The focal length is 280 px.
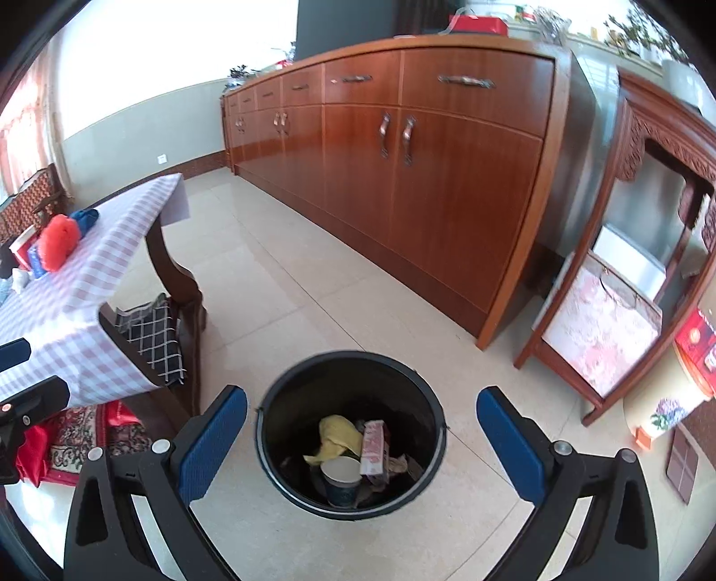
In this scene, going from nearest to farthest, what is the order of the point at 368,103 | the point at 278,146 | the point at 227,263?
the point at 368,103 → the point at 227,263 → the point at 278,146

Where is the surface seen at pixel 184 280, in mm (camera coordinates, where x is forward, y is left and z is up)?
(645, 488, 76)

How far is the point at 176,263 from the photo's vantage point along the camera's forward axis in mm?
631

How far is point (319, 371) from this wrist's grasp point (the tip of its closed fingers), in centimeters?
28.9

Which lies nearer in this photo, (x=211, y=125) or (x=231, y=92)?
(x=231, y=92)

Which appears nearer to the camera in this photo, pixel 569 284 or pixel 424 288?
pixel 569 284

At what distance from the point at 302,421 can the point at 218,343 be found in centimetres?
41.3

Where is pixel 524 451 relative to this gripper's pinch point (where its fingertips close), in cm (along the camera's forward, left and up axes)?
(-6.5, -4.9, -0.7)

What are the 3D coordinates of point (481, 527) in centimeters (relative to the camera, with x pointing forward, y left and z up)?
(37.8, -24.1, -44.0)

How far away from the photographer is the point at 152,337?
55.1cm

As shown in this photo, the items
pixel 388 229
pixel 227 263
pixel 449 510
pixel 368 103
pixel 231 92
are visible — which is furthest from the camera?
pixel 231 92

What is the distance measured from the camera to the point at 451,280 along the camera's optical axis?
0.72 meters

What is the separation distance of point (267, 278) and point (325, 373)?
2.039 ft

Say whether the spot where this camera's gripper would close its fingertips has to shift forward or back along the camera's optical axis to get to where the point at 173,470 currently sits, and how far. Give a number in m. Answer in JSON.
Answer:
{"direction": "back", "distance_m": 0.076}

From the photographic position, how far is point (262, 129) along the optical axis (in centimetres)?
124.5

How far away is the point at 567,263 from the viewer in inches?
19.24

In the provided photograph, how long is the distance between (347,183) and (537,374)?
0.87 meters

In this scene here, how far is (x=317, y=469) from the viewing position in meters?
0.47

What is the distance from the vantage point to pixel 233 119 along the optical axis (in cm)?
156.3

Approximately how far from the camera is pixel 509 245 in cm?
53.2

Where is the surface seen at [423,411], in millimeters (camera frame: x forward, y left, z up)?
(372, -90, -150)

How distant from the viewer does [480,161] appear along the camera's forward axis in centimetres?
48.9

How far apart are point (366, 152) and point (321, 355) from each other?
65.8 centimetres

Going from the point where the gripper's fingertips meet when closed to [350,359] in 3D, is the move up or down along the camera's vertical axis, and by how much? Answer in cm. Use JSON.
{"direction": "down", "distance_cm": 3.8}

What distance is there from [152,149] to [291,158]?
1911mm

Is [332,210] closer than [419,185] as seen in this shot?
No

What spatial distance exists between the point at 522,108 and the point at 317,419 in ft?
2.37
